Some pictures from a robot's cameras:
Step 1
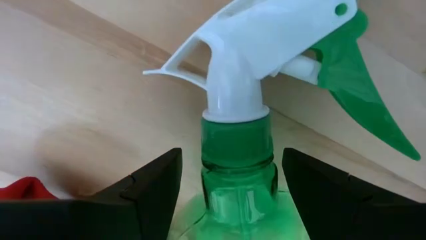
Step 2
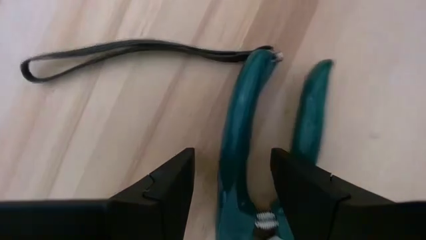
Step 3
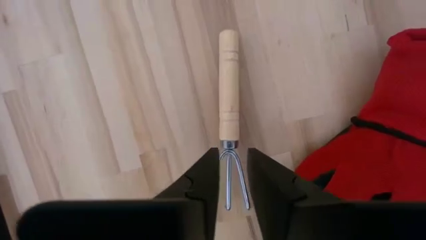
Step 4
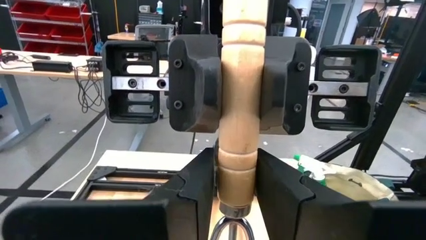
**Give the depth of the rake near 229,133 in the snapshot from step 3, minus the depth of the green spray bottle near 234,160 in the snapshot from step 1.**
3.6 inches.

